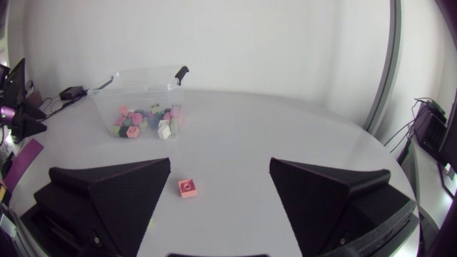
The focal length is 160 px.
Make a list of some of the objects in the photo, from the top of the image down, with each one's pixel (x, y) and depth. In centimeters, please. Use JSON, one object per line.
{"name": "clear plastic bin", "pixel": [144, 103], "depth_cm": 36.9}
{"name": "pink toy block", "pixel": [176, 112], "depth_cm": 42.7}
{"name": "pink toy block", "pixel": [137, 118], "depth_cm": 40.5}
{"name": "green toy block", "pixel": [144, 124], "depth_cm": 42.1}
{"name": "green toy block", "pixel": [173, 126], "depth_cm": 43.8}
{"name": "green toy block", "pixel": [114, 130], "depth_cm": 42.9}
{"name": "white toy block", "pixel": [163, 130], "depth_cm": 43.8}
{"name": "pink toy block", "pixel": [133, 131], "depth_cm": 43.6}
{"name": "pink toy block", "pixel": [187, 188], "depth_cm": 30.6}

